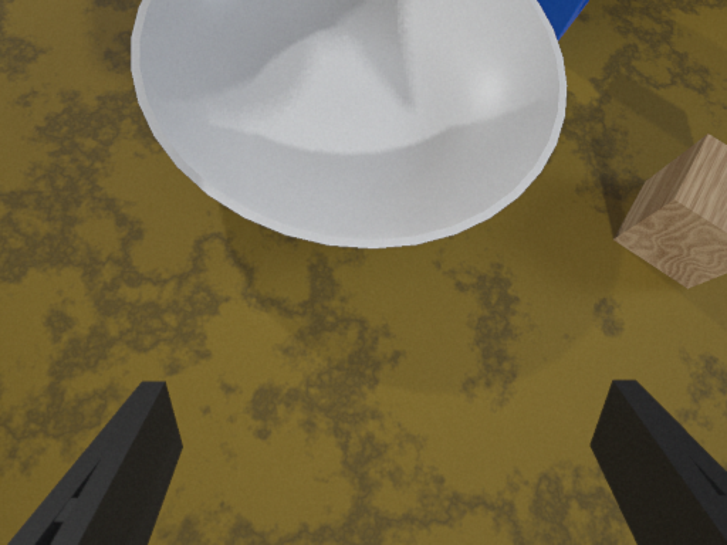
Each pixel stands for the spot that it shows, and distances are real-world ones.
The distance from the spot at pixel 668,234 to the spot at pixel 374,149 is 125 millimetres.
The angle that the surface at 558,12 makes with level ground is 90 degrees.
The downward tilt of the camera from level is 69 degrees.
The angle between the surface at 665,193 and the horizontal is 90 degrees.
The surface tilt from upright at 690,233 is 0 degrees.
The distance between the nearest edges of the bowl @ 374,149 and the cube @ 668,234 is 47 millimetres.
